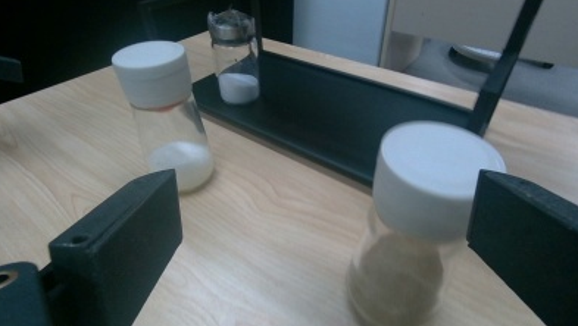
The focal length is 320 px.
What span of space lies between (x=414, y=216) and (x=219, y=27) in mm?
341

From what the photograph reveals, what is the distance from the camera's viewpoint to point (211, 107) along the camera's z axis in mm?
438

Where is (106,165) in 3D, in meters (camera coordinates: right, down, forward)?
(-0.207, 0.002, 0.366)

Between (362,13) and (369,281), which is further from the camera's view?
(362,13)

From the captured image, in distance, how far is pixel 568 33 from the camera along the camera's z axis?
118.5 centimetres

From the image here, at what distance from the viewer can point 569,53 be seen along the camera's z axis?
121.0 cm

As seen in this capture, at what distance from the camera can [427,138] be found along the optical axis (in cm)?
15.4

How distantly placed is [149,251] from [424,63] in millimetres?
2330

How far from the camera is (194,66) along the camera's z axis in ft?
1.934

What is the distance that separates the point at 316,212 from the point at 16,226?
0.910 ft

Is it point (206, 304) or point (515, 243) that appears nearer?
point (515, 243)

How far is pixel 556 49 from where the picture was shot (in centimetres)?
122.8

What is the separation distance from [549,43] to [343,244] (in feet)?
4.869

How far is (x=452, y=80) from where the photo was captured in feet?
6.254

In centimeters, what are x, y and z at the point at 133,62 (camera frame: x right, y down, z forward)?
(-11.6, -7.5, 23.9)

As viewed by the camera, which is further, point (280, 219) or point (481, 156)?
point (280, 219)

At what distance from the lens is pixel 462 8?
4.433 ft

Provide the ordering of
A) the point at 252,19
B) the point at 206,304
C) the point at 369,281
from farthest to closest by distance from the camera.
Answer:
the point at 252,19 > the point at 206,304 > the point at 369,281

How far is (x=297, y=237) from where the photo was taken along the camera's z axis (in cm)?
27.8

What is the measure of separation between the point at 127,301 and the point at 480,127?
0.399m

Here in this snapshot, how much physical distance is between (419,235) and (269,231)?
0.524ft

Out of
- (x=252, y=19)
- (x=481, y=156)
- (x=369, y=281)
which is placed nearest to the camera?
(x=481, y=156)

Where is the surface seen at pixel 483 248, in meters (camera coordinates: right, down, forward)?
(0.055, 0.024, 0.089)
